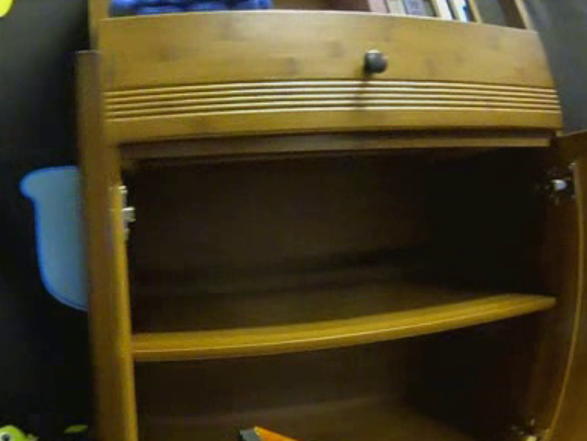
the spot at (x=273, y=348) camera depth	477 millimeters
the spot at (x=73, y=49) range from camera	824 millimeters
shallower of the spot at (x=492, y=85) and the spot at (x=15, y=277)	the spot at (x=492, y=85)
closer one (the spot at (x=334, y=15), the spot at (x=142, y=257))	the spot at (x=334, y=15)
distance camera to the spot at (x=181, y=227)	820 millimeters
